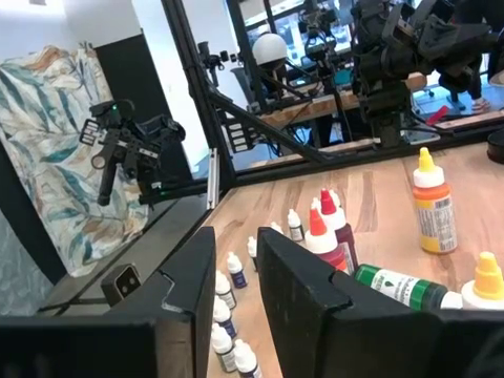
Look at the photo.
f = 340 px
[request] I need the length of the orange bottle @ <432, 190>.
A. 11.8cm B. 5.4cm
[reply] A
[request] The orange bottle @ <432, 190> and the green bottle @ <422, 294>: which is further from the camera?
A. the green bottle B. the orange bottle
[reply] B
